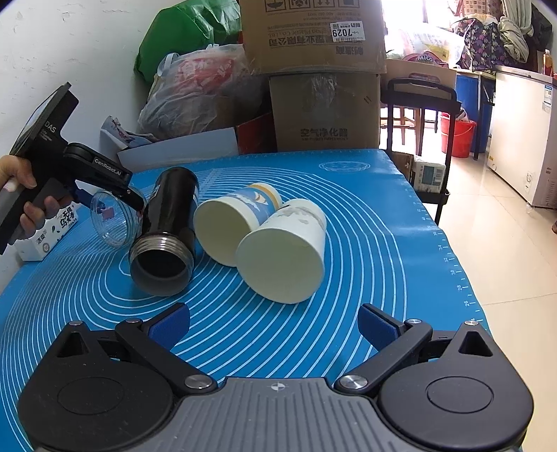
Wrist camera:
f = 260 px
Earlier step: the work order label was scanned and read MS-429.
[request] How far into the scene is the point located at (x=167, y=230), counting from the camera?
[reply] The distance from the camera to the point located at (x=167, y=230) is 231 millimetres.
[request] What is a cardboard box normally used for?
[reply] It is normally used for storing or transporting goods.
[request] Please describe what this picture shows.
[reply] The picture shows a blue surface with several cylindrical objects on it, a black gripper in the foreground, another dark gripper-like device at the left, and boxes and bags in the background of a room.
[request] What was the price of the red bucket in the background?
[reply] The price of the red bucket cannot be determined from the photo.
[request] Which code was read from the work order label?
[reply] MS-429
